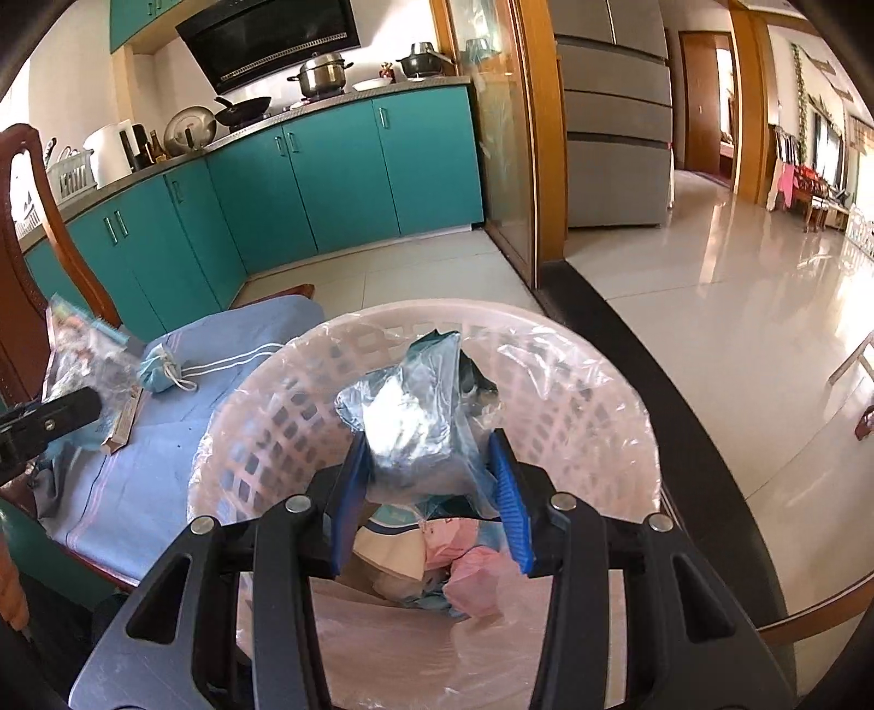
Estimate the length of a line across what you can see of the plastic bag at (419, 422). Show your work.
Actual size: about 5.6 cm
Edges: (344, 421), (495, 425)
Size in pixels = sqrt((495 - 344)^2 + (425 - 421)^2) = 151 px
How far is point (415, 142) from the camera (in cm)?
130.5
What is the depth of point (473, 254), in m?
1.438
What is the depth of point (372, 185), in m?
1.415
